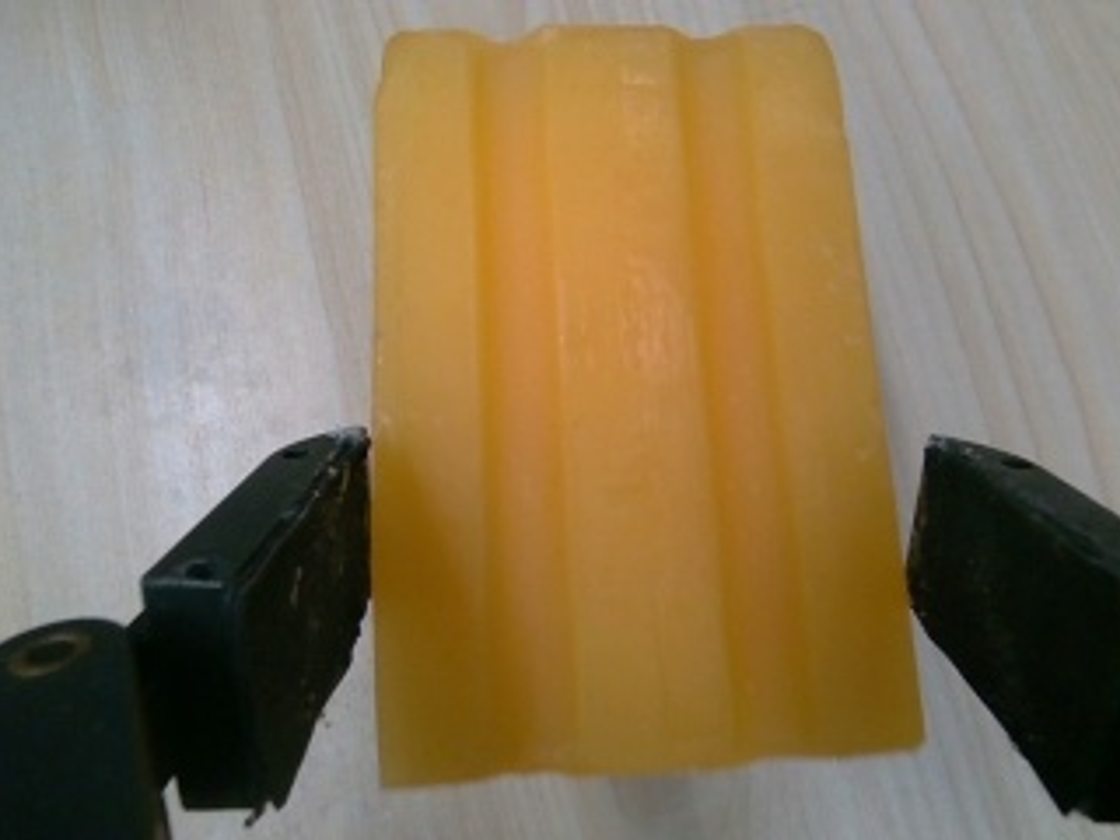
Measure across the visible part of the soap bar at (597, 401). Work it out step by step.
Actual span ≈ 7.0 cm
Edge pixels: (377, 409), (877, 391)
Span in the image = √((877 − 377)² + (409 − 391)²) = 500 px
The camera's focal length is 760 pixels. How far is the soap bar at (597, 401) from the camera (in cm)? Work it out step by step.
Depth = focal length × actual span ÷ span in the image = 760 × 7.0 ÷ 500 = 10.6 cm
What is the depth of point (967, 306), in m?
0.20
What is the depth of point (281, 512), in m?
0.07
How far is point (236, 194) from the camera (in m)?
0.20
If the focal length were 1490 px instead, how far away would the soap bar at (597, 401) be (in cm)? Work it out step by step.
Depth = focal length × actual span ÷ span in the image = 1490 × 7.0 ÷ 500 = 20.9 cm
